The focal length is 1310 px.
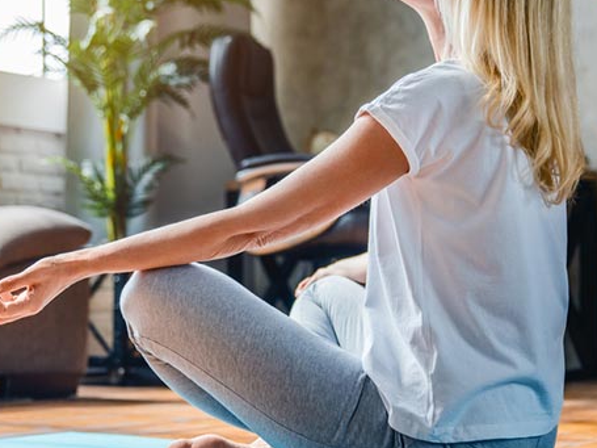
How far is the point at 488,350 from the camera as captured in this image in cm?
151

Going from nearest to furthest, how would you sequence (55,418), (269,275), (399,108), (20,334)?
1. (399,108)
2. (55,418)
3. (20,334)
4. (269,275)

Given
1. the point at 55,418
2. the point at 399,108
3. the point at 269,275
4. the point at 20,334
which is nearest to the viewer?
the point at 399,108

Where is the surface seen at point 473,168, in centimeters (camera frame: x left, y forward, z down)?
(-20, 148, -6)

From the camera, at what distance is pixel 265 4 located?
5470 millimetres

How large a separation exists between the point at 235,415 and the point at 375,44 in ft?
12.4

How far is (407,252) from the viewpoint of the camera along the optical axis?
59.0 inches

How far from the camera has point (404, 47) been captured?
205 inches

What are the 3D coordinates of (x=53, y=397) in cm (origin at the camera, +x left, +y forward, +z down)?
(70, 372, 49)

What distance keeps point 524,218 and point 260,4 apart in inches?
160

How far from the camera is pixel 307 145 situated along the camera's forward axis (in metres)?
5.34

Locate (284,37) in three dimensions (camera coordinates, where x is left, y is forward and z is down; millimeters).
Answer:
(60, 5430, -772)

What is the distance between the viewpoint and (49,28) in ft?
16.7

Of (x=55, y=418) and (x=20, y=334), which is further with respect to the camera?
(x=20, y=334)

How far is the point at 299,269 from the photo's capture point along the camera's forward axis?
519 cm

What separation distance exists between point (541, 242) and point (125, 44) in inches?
119

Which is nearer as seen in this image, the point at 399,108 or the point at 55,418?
the point at 399,108

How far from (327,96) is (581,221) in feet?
4.24

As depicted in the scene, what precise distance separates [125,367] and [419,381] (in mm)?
2883

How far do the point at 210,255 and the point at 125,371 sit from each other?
2.80m

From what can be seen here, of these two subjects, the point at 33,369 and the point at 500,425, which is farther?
the point at 33,369

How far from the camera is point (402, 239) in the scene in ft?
4.93

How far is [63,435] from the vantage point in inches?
102
